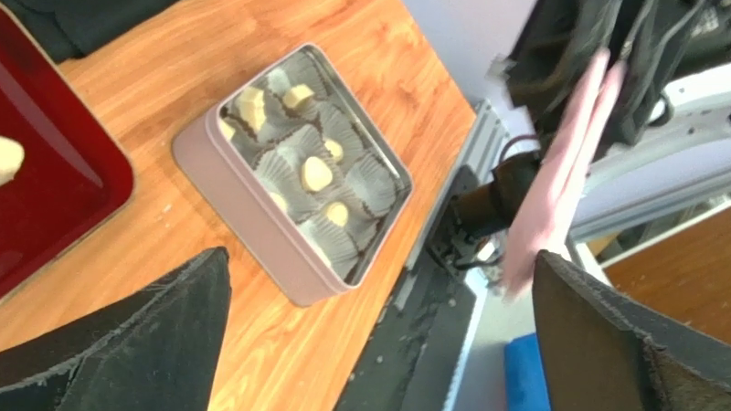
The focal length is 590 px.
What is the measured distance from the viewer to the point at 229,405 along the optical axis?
423 mm

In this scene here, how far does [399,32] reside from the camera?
0.842 m

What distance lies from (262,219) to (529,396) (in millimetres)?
401

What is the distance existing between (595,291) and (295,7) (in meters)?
0.613

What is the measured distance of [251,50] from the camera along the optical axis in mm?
579

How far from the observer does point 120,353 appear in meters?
0.088

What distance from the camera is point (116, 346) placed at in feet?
0.286

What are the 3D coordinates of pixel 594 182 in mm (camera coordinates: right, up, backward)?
(252, 26, -646)

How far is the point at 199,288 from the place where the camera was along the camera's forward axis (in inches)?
4.85

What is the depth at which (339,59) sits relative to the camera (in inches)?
27.35

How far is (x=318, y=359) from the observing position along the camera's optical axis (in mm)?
502

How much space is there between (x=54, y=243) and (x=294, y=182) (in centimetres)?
19.9

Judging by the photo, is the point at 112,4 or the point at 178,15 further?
the point at 178,15

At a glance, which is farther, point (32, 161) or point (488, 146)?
point (488, 146)

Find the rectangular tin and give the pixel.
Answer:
(243, 217)

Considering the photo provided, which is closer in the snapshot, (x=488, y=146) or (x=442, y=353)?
(x=442, y=353)

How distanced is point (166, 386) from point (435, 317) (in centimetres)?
56.0

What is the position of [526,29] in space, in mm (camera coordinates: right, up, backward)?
(76, 83, -276)
